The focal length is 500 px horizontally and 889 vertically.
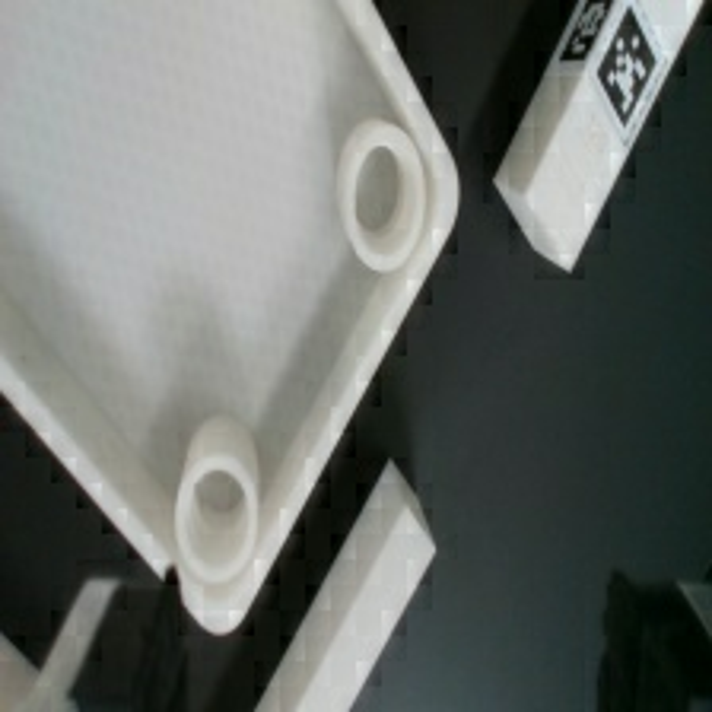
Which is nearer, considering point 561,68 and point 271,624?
point 561,68

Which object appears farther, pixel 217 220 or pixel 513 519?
pixel 513 519

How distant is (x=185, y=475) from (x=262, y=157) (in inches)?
3.16

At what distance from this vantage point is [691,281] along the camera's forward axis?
26.5cm

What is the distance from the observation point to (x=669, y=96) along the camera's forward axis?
0.806ft

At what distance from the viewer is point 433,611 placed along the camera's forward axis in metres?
0.268

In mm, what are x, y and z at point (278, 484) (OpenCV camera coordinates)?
(-37, 34, 225)

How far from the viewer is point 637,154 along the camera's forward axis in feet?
0.812

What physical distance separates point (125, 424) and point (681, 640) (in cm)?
21.0

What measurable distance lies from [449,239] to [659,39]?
96mm

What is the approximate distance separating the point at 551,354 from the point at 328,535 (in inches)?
4.88

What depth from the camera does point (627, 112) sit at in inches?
8.23

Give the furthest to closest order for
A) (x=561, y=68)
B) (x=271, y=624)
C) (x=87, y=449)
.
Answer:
(x=271, y=624) > (x=561, y=68) > (x=87, y=449)

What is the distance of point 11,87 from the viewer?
0.625 feet

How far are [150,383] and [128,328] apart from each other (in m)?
0.016

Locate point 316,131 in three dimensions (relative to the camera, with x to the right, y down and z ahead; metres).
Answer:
(-0.019, -0.052, 0.214)

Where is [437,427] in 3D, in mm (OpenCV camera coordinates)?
(38, 22, 251)

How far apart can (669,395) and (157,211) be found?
264mm

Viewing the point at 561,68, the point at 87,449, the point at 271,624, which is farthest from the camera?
the point at 271,624

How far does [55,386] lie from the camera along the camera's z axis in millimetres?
200

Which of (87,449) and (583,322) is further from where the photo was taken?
(583,322)

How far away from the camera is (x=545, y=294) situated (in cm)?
25.0

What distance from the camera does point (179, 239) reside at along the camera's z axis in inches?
8.29
